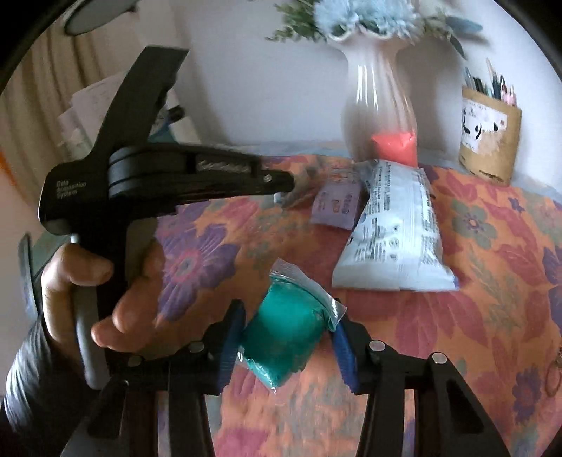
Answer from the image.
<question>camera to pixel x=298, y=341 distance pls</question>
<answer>3.7 in</answer>
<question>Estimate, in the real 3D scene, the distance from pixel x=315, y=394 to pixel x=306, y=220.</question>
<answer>5.9 in</answer>
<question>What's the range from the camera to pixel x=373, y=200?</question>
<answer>5.9 in</answer>
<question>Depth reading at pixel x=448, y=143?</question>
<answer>9.4 in</answer>
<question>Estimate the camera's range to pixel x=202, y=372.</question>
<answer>2.5 in</answer>
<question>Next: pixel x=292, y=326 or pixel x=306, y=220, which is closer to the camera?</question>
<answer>pixel x=292, y=326</answer>
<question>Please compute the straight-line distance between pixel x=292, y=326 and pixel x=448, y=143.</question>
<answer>14.1 in</answer>
